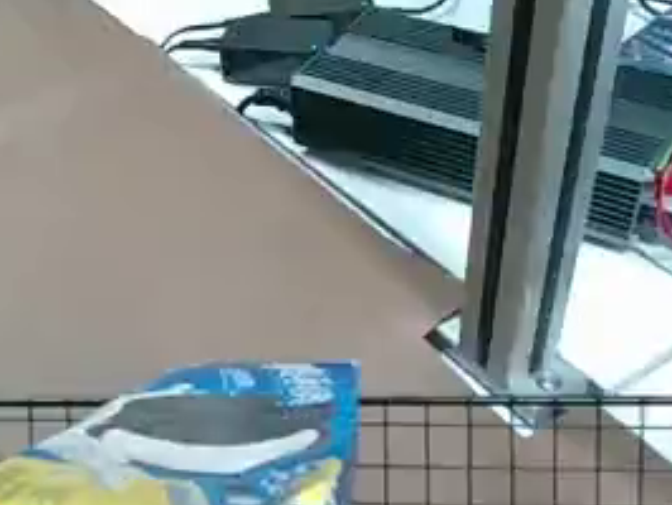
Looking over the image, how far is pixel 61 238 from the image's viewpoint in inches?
25.29

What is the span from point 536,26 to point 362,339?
0.734 ft

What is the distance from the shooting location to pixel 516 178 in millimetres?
449

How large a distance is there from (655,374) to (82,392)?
1.029 feet

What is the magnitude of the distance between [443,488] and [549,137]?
0.586 ft

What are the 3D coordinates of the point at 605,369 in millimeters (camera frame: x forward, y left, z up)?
(549, -144, -64)

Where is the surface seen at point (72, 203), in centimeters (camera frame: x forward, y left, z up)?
(67.2, 18.5, 3.5)

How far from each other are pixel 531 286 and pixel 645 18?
437 millimetres

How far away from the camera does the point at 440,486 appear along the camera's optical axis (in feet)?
1.60

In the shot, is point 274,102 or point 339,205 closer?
point 339,205

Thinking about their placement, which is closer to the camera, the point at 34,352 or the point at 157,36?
the point at 34,352

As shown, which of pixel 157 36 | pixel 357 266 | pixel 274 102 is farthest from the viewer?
pixel 157 36

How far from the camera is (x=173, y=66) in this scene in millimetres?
814

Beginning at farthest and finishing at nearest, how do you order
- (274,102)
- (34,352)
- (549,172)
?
(274,102) → (34,352) → (549,172)

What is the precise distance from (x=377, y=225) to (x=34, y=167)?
259 millimetres

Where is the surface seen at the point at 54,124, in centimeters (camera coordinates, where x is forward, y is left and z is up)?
(75.2, 22.1, 10.0)

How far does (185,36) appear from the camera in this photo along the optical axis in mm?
848

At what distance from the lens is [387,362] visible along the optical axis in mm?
553

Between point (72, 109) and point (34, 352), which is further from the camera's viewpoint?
point (72, 109)

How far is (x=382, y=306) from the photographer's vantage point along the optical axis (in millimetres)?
588

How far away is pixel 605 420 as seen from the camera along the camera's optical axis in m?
0.52

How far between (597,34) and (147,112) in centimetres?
43.1

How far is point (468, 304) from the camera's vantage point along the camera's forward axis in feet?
1.70
